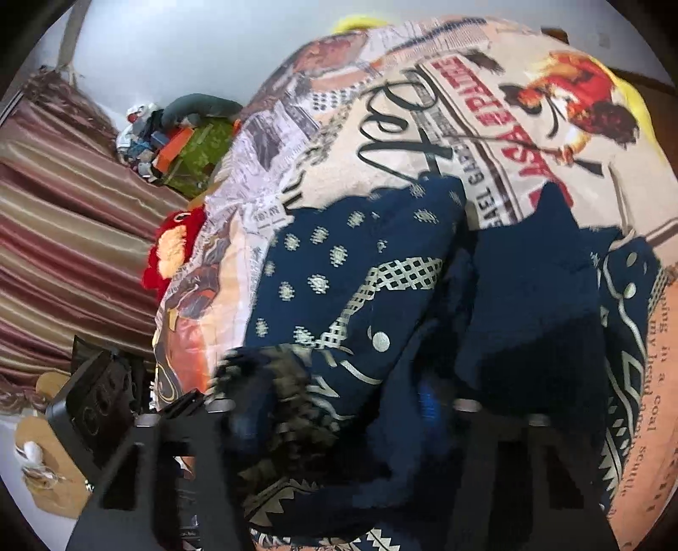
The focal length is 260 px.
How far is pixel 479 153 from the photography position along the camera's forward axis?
0.534 feet

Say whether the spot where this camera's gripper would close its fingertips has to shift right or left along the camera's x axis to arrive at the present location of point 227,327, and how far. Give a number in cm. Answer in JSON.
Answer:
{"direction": "left", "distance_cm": 18.4}

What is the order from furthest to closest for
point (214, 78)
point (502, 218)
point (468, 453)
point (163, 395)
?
point (214, 78), point (163, 395), point (502, 218), point (468, 453)

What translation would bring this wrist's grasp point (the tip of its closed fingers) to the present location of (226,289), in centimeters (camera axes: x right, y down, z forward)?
(-19.2, -3.0, 27.5)

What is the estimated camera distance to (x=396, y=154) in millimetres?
198

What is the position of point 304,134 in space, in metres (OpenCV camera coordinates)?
(-0.068, -0.273, 0.411)

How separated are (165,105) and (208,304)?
1.710m

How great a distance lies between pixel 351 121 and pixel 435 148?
0.426 ft

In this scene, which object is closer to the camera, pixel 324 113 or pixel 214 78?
pixel 324 113

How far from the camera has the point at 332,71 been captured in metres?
0.376

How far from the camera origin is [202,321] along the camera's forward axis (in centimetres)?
39.5

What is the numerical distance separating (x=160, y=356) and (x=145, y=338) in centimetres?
145.4

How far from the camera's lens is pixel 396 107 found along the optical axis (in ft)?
0.736

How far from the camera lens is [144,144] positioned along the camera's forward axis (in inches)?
45.21

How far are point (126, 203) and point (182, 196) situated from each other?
43.5 cm

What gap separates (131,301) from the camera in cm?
127.8

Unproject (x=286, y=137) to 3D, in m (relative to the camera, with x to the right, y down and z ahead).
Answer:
(-0.103, -0.276, 0.423)

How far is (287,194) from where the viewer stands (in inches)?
11.24

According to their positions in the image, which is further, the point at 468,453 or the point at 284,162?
the point at 284,162

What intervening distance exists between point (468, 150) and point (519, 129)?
0.065m

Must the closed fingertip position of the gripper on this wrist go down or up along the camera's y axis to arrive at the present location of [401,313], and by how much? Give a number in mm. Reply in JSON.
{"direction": "up", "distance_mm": 24}

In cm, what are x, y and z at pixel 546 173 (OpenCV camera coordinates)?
(15.7, -8.6, 13.9)

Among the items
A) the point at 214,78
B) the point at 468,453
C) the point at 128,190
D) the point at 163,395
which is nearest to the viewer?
the point at 468,453

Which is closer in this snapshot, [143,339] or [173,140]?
[173,140]

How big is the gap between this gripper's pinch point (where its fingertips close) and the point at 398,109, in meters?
0.247

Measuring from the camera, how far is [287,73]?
454 mm

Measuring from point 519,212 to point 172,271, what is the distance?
0.694m
